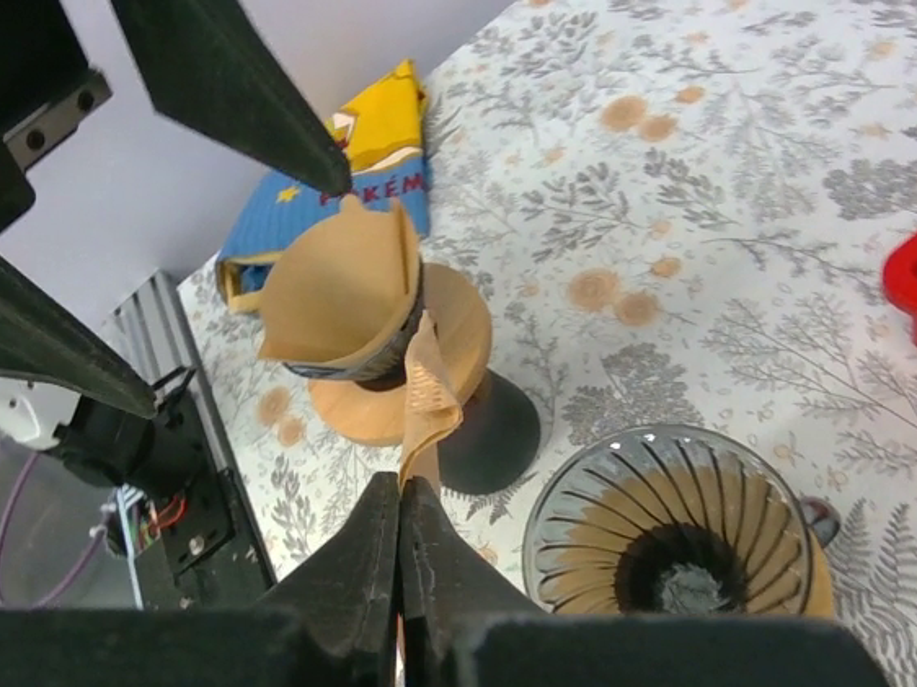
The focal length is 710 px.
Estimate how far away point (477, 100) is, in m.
0.71
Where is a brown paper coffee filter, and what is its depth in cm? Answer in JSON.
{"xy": [340, 289], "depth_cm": 39.7}
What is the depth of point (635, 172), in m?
0.57
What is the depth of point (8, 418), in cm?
51.2
